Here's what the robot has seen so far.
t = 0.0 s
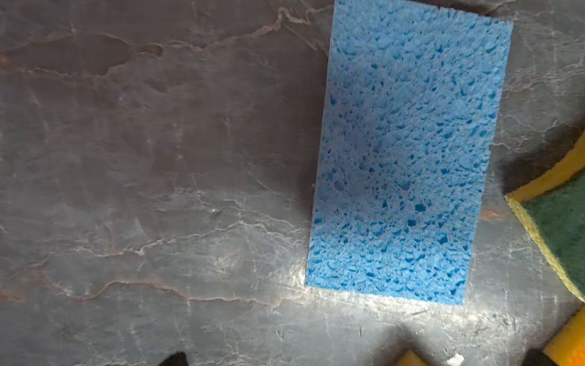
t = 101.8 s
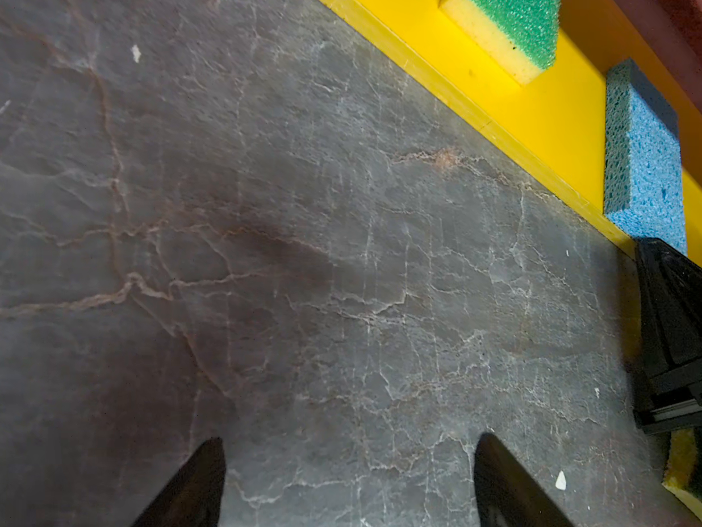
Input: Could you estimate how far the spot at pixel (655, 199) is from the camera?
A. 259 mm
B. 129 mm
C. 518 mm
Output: A.
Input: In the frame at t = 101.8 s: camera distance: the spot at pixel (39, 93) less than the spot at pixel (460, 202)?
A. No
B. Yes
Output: B.
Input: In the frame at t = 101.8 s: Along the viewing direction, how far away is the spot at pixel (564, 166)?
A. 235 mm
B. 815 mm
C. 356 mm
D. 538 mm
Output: A.
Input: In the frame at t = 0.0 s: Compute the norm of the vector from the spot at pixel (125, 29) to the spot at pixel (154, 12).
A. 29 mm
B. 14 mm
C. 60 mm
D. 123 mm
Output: B.
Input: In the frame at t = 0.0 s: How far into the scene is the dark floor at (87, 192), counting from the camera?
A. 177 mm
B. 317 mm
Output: A.
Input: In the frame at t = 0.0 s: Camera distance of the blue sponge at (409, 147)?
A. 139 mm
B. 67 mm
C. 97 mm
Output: A.
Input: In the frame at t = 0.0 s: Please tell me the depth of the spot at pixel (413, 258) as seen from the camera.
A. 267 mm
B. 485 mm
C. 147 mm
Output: C.
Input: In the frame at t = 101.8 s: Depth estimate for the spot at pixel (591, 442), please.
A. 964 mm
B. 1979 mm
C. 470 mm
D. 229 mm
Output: D.
